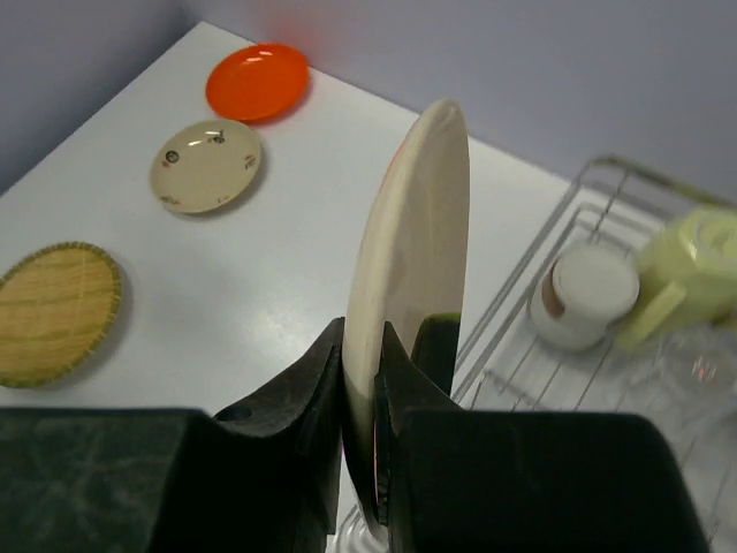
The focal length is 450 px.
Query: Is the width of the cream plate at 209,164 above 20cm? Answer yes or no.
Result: No.
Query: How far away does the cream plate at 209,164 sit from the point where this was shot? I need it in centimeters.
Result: 60.5
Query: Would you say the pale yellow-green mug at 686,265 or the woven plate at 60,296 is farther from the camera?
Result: woven plate
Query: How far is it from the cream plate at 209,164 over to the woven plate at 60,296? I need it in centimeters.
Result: 24.3
